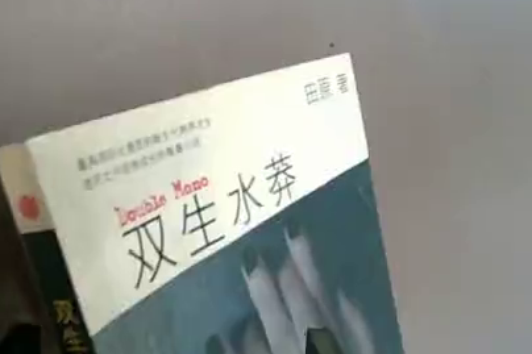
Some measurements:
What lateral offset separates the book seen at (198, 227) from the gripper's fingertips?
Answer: My estimate is 0.007 meters to the right.
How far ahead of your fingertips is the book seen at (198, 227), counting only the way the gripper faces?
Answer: The book seen at (198, 227) is 0.006 meters ahead.
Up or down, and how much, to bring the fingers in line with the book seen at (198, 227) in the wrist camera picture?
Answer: You need 0.034 meters up.
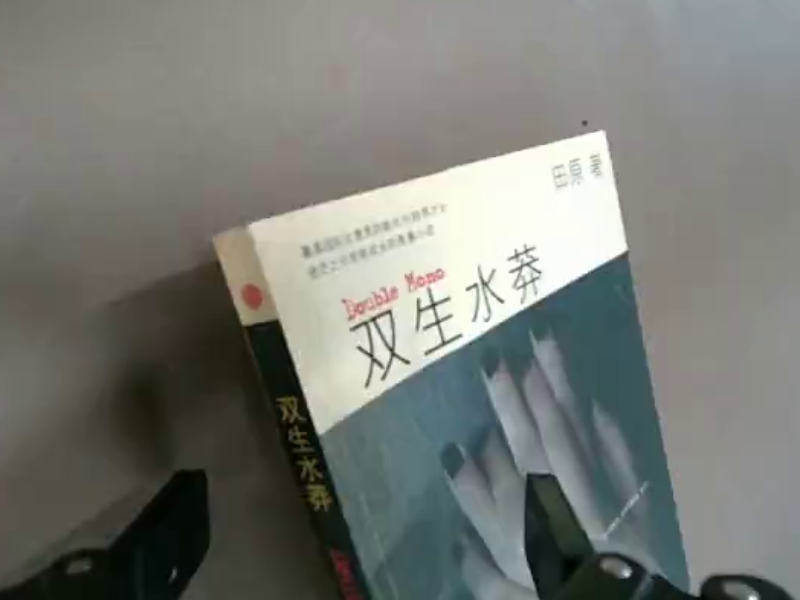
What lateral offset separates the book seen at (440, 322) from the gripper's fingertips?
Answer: My estimate is 0.019 meters to the right.
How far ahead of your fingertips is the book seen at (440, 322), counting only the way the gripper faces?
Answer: The book seen at (440, 322) is 0.018 meters ahead.
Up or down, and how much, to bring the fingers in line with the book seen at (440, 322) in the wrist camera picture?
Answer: You need 0.041 meters up.
